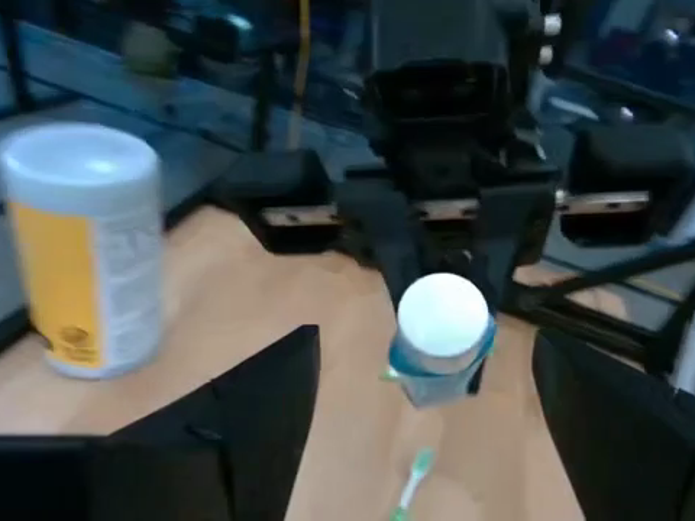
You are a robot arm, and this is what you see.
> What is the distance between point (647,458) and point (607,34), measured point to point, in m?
about 3.81 m
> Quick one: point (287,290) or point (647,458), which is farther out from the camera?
point (287,290)
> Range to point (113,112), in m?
about 2.95 m
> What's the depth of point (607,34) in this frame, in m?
about 3.06 m
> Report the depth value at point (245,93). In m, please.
about 3.41 m
